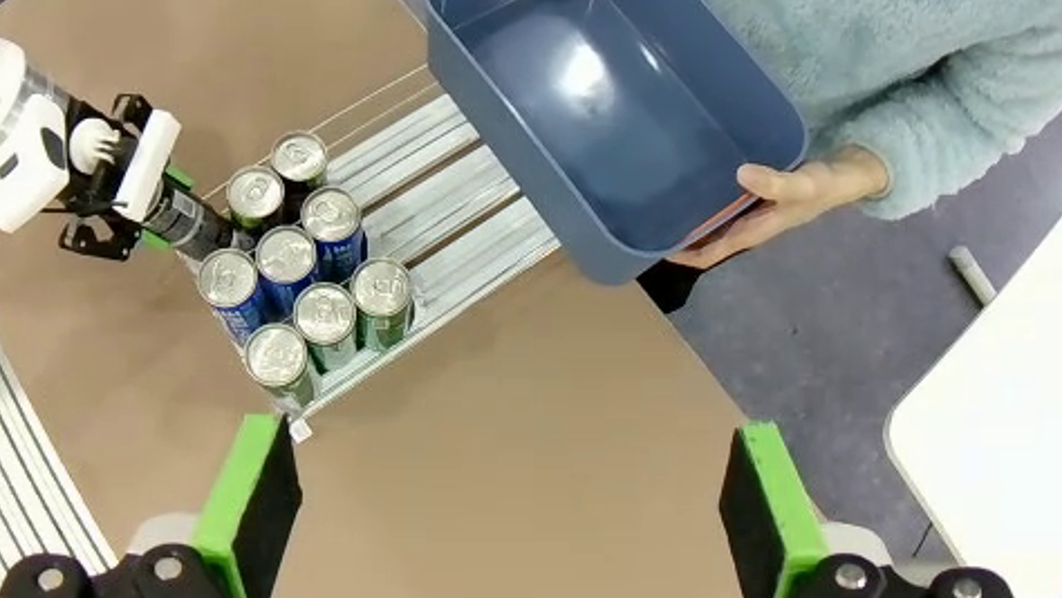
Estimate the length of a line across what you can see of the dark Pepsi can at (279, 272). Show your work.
Physical span ≈ 4.8 cm
Edges: (258, 272), (314, 272)
Apparent span = 314 − 258 = 56 px
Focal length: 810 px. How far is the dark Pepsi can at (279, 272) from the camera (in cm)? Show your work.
Distance = focal length × physical span / apparent span = 810 × 4.8 / 56 = 69.4 cm
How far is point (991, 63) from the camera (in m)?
0.580
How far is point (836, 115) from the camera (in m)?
0.728
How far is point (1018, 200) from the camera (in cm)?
204.8
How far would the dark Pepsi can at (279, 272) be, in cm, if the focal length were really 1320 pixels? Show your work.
Distance = focal length × physical span / apparent span = 1320 × 4.8 / 56 = 113.1 cm
